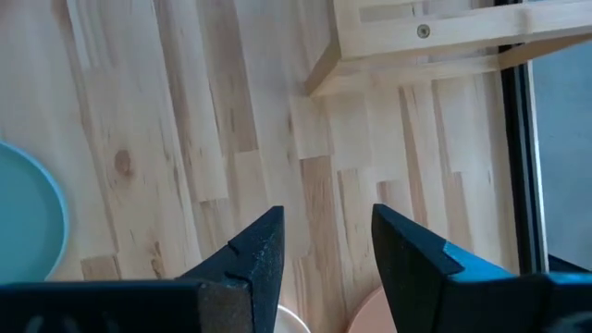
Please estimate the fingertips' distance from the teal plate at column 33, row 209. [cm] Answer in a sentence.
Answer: From the end effector fingertips to the teal plate it is 38 cm.
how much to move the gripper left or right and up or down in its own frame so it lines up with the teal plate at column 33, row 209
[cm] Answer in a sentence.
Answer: Aligning the claw with the teal plate at column 33, row 209 in the end effector's frame takes 31 cm left and 10 cm down.
